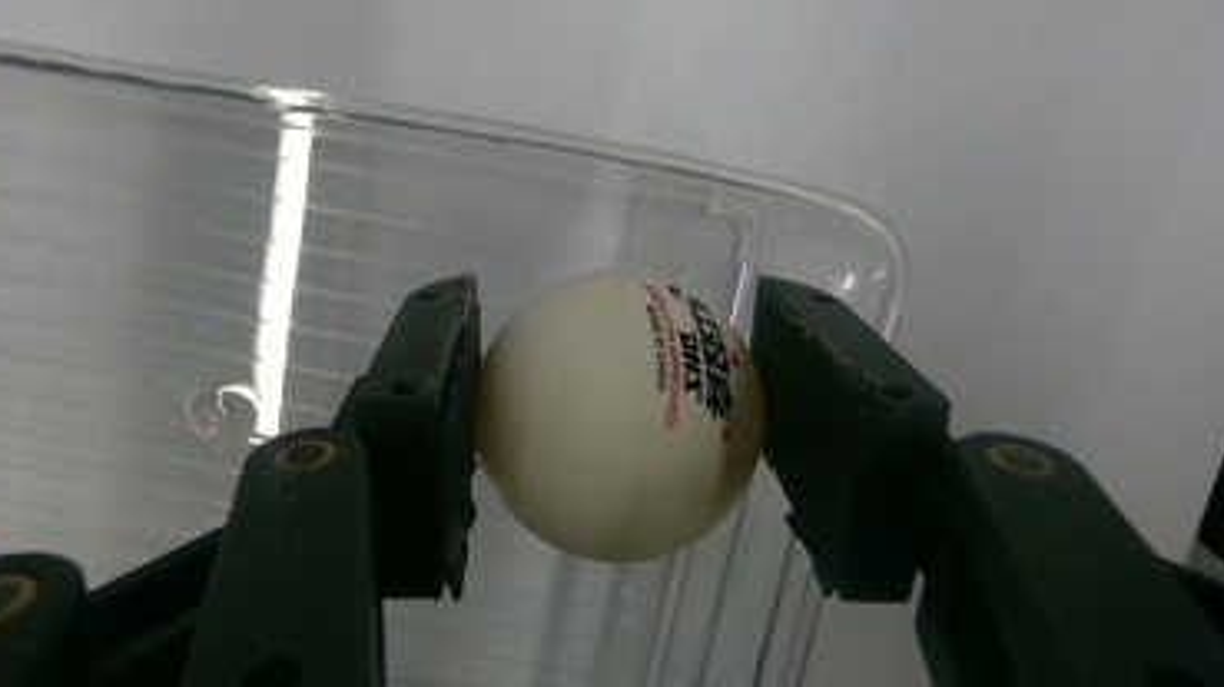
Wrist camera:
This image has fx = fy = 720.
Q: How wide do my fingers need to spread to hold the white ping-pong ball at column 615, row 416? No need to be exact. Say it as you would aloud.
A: three centimetres
